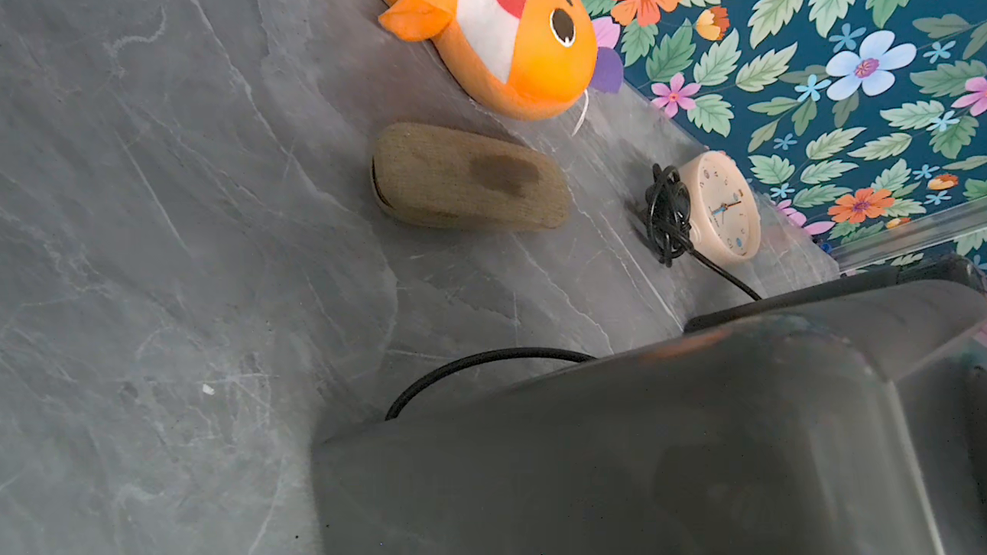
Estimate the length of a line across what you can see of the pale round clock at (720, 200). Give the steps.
Real span ≈ 13.1 cm
Opposite edges: (712, 150), (731, 263)
Span in the image = √((731 − 712)² + (263 − 150)²) = 115 px
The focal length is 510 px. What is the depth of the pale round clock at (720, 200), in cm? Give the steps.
Depth = focal length × real span ÷ span in the image = 510 × 13.1 ÷ 115 = 58.1 cm
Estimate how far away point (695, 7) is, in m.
0.530
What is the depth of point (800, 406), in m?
0.083
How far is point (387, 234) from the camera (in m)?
0.339
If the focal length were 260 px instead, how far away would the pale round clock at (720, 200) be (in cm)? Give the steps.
Depth = focal length × real span ÷ span in the image = 260 × 13.1 ÷ 115 = 29.6 cm
